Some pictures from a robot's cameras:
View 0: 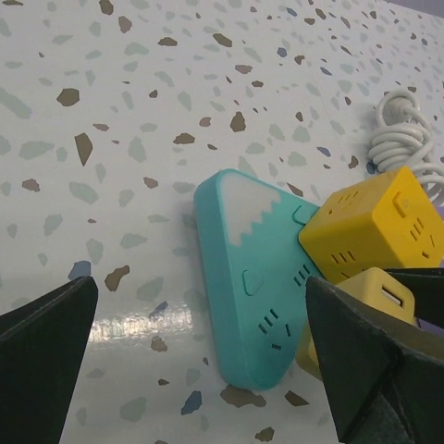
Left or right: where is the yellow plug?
right
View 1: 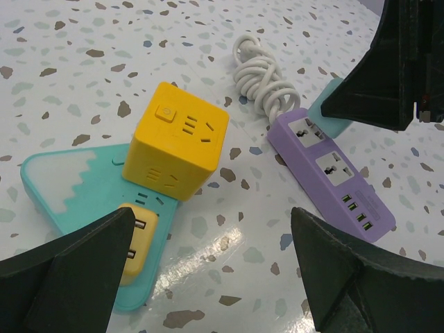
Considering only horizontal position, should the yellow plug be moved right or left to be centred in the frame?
right
